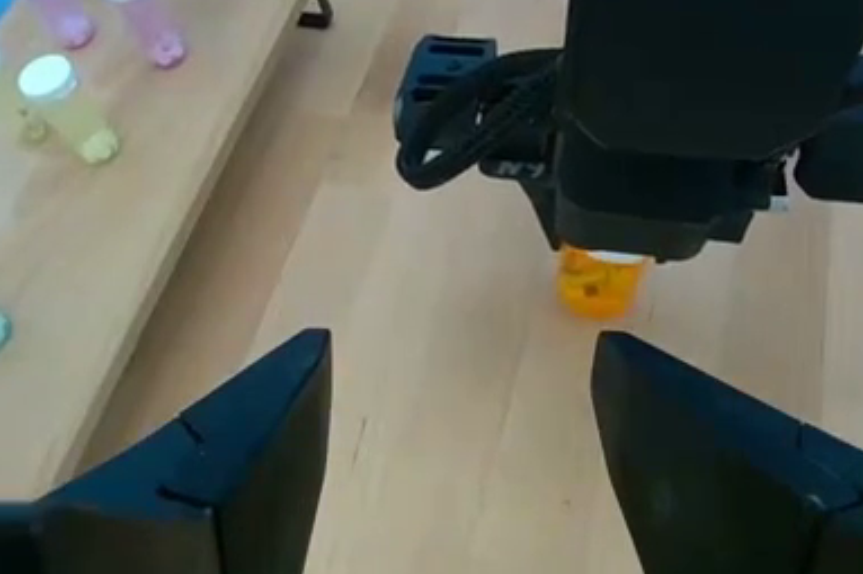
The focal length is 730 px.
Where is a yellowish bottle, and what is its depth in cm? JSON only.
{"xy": [598, 277], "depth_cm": 33.5}
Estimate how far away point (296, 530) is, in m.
0.09
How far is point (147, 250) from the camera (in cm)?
37.6
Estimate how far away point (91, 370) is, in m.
0.35
